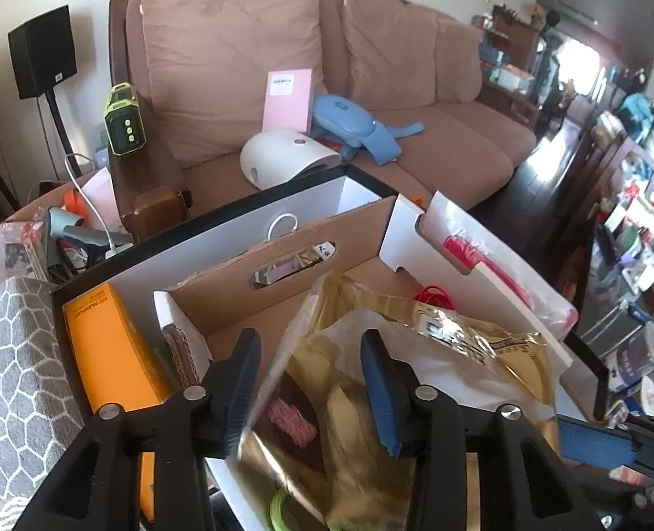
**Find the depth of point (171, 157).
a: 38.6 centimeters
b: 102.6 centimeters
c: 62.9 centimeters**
a

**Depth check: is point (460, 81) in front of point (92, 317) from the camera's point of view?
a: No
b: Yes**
a

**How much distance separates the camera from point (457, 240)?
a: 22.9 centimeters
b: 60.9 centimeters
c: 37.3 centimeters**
a

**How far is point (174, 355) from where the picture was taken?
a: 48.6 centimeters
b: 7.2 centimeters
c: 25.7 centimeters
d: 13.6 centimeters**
d

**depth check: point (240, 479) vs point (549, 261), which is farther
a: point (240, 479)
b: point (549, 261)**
b

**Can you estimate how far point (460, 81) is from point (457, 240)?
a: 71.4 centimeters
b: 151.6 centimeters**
b

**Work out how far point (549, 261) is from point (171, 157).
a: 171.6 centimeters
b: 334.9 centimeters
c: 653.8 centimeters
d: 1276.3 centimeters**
a

